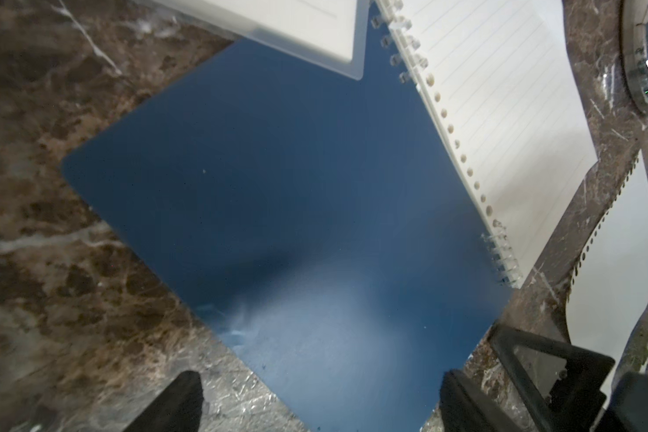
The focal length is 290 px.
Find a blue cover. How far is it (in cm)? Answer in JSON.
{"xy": [275, 182], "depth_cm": 13.0}
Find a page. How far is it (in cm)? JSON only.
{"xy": [481, 8], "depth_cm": 18.6}
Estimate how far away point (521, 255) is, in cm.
21.7
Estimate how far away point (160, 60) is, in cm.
10.9
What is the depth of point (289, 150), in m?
0.132
